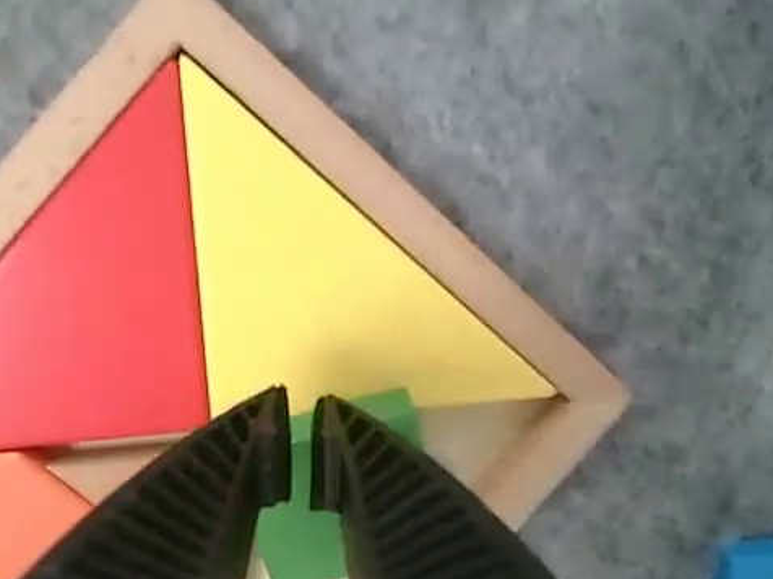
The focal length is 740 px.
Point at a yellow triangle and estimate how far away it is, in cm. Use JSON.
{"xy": [320, 307], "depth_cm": 15.0}
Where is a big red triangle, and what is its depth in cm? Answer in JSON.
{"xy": [73, 343], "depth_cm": 14.6}
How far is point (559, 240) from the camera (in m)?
0.158
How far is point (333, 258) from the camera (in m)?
0.149
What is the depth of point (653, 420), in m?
0.167
